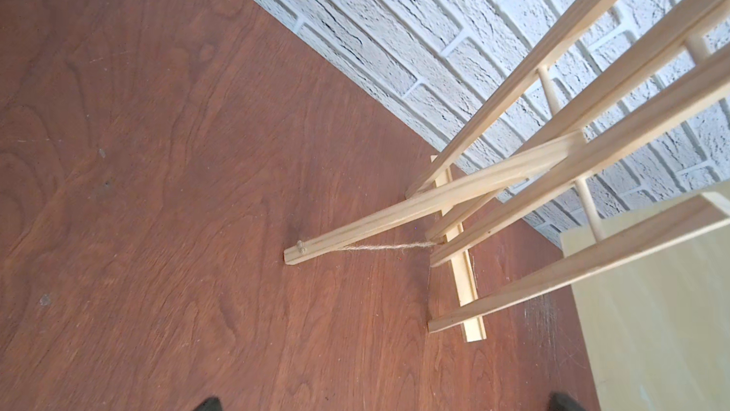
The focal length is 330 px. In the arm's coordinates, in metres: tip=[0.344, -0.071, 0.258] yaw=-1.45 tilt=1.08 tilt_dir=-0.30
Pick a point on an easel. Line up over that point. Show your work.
Easel: pixel (641, 61)
Spot straight below the gripper: (206, 399)
Error right in the image ≈ 0.145 m
Error up in the image ≈ 0.176 m
Image right, in the arm's axes = (cos(yaw), sin(yaw)) = (cos(-1.45), sin(-1.45)) = (0.121, -0.993)
Image up, in the arm's axes = (-sin(yaw), cos(yaw)) = (0.993, 0.121)
Move = error right × image right + error up × image up = 0.145 × (0.121, -0.993) + 0.176 × (0.993, 0.121) = (0.192, -0.123) m
Goal = tip + move = (0.344, -0.071) + (0.192, -0.123) = (0.536, -0.194) m
Length of the move = √(0.192² + (-0.123)²) = 0.228 m
Lined up before moving (within 0.02 m)? 0.228 ≥ 0.02, so no
